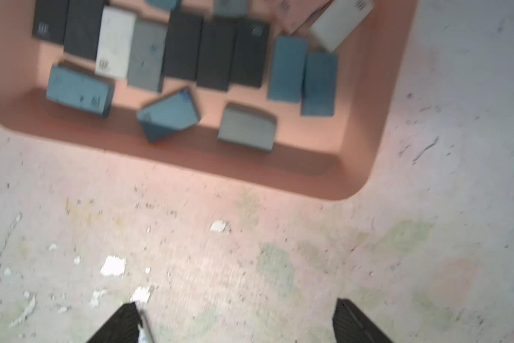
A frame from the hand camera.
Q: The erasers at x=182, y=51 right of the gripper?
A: no
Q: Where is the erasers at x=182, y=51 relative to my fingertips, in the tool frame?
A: 1.5 in to the left / 2.9 in up / 5.7 in forward
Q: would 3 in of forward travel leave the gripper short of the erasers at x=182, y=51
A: yes
